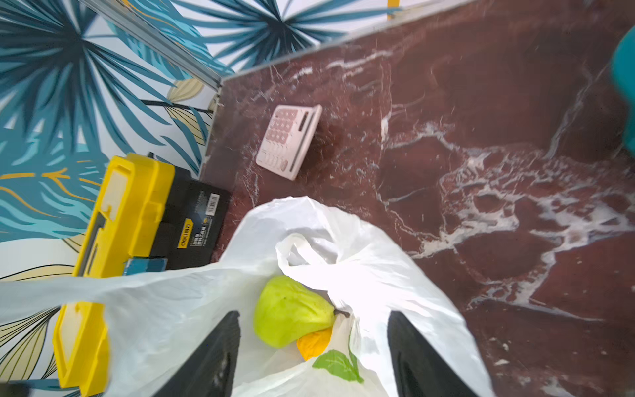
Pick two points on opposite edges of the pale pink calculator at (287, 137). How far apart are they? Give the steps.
Physical span ≈ 12.0 cm
Endpoints: (273, 172), (300, 106)
Span in the image = √((300 − 273)² + (172 − 106)²) = 71 px
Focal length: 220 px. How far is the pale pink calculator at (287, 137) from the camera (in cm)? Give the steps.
Distance from the camera = focal length × physical span ÷ span in the image = 220 × 12.0 ÷ 71 = 37.2 cm
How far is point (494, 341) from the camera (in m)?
0.219
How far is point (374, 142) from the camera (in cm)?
33.0
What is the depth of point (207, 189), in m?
0.440
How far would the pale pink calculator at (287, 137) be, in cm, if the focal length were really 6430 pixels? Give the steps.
Distance from the camera = focal length × physical span ÷ span in the image = 6430 × 12.0 ÷ 71 = 1086.8 cm
